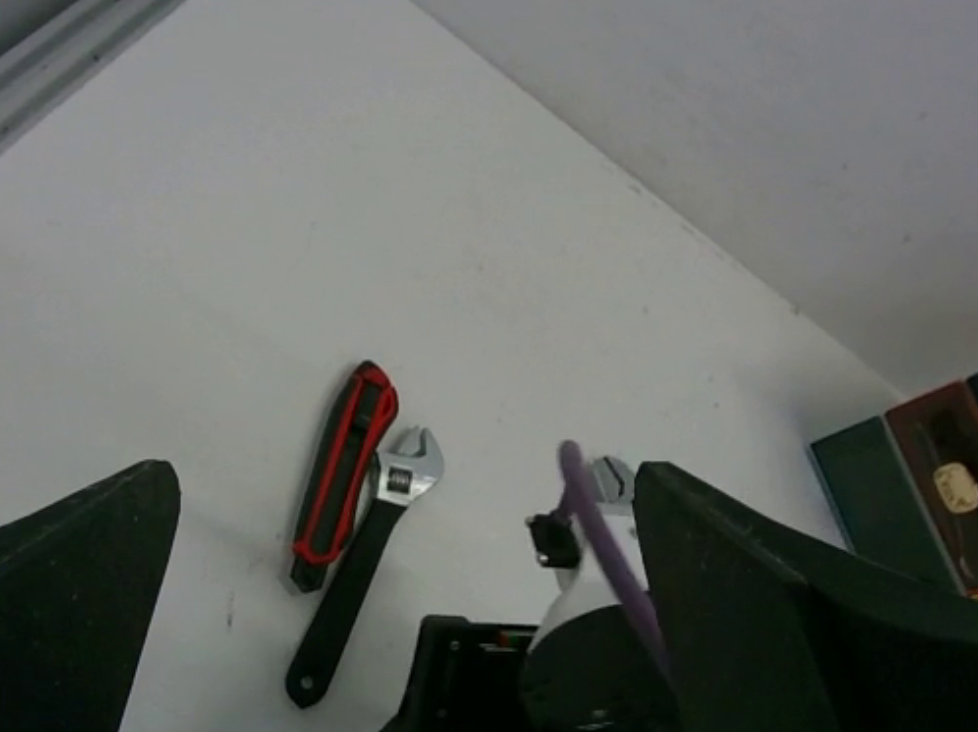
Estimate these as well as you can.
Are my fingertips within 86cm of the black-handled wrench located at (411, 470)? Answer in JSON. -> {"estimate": true}
